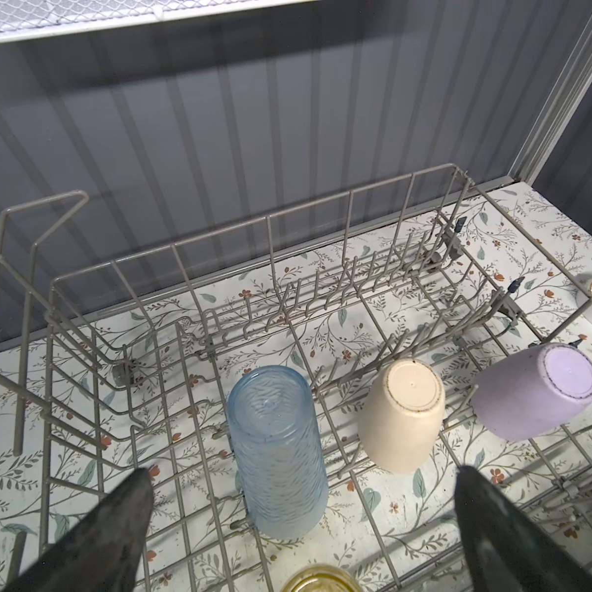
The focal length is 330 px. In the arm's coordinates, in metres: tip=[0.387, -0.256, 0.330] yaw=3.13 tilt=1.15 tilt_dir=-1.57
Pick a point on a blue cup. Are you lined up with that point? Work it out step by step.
Blue cup: at (277, 450)
Going straight down, the gripper lands at: (307, 557)
Gap right in the picture ~ -0.020 m
Gap up in the picture ~ 0.049 m
Picture right, in the arm's axes = (cos(yaw), sin(yaw)) = (cos(3.13), sin(3.13)) = (-1.000, 0.012)
Picture up, in the arm's axes = (-sin(yaw), cos(yaw)) = (-0.012, -1.000)
Move = gap right * picture right + gap up * picture up = -0.020 * (-1.000, 0.012) + 0.049 * (-0.012, -1.000) = (0.019, -0.049) m
Goal = tip + move = (0.387, -0.256) + (0.019, -0.049) = (0.406, -0.305) m
Length of the move = sqrt(0.019**2 + (-0.049)**2) = 0.053 m
Lined up (within 0.02 m)? 0.053 >= 0.02, so no
